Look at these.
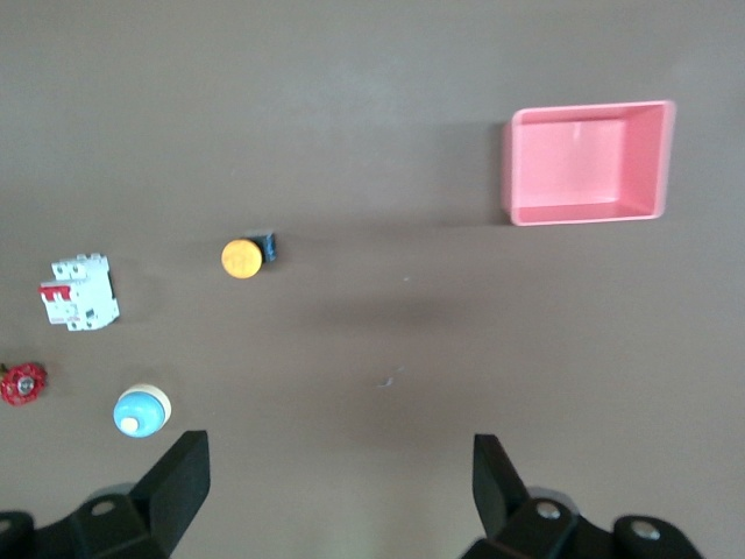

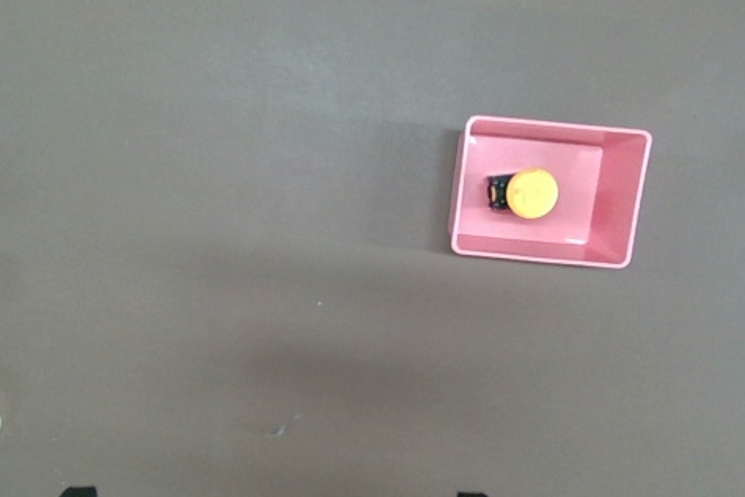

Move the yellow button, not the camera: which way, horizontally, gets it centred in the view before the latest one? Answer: right
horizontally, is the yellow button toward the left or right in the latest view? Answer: right
